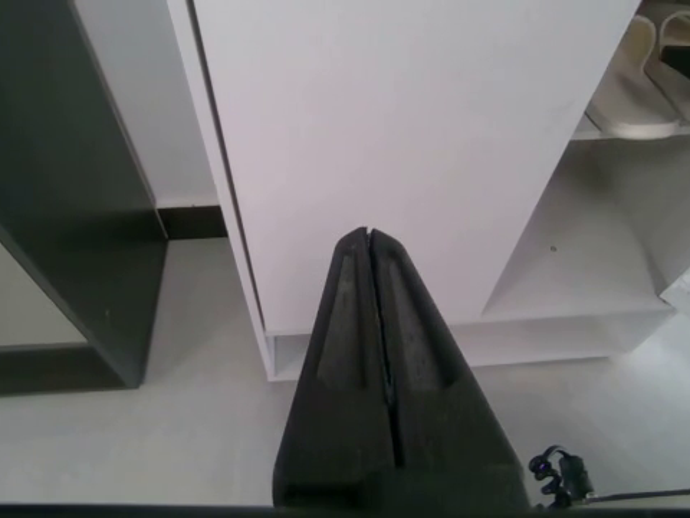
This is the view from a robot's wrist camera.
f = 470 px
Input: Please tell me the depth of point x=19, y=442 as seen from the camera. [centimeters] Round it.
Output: 55
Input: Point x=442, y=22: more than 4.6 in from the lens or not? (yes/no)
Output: Yes
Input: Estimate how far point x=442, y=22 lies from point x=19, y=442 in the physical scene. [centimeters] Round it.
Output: 65
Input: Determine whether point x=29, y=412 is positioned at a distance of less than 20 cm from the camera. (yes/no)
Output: No
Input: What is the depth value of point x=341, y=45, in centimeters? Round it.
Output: 27
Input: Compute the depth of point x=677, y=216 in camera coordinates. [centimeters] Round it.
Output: 51
